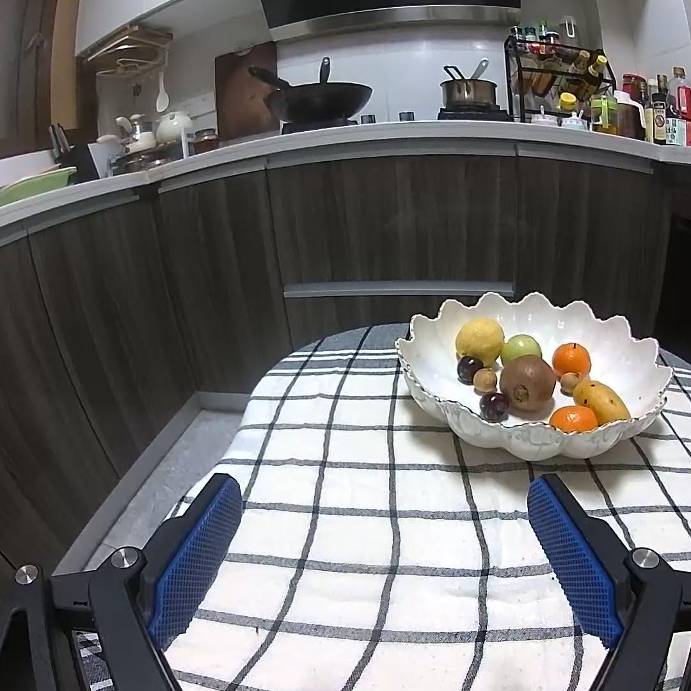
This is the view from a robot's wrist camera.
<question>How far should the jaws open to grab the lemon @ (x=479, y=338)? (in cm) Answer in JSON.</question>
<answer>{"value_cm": 5.3}</answer>
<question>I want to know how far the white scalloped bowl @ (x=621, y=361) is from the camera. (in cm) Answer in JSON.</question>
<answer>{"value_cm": 39.3}</answer>
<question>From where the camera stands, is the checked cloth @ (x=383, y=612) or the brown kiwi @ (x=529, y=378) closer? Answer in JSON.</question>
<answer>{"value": "checked cloth"}</answer>
